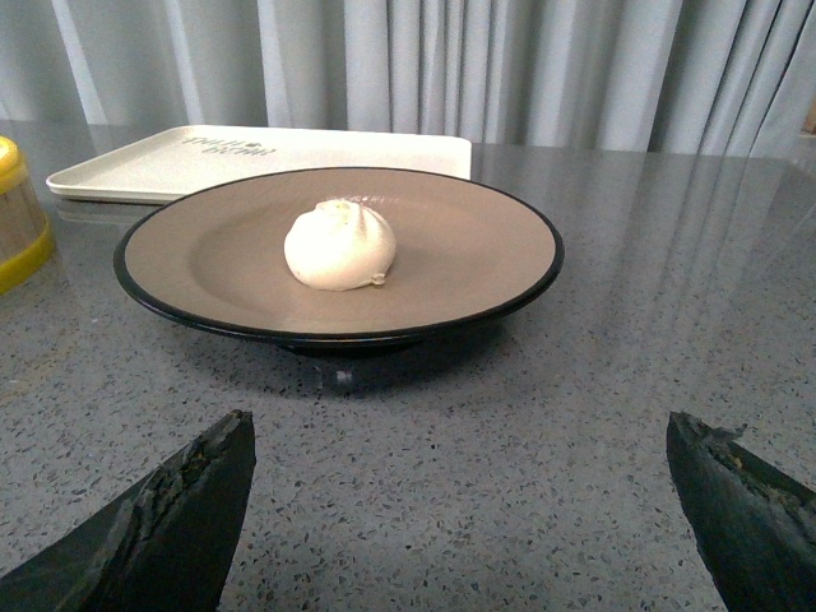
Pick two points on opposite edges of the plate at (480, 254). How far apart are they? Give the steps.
Physical size ~ 20.3 cm
Edge pixels: (115, 263), (562, 253)
Size in the image = sqrt((562 - 115)**2 + (263 - 253)**2) = 447 px
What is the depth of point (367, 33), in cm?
61.8
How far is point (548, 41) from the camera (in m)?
0.62
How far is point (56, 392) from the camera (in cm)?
22.5
